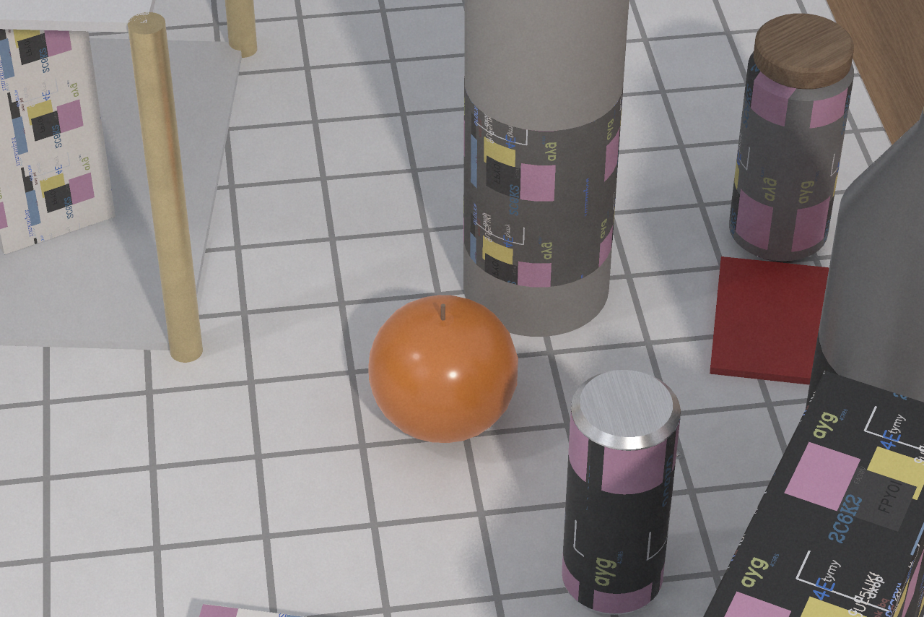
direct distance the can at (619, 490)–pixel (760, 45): 1 ft
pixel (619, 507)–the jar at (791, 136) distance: 1 ft
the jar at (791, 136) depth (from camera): 4 ft
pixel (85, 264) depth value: 4 ft
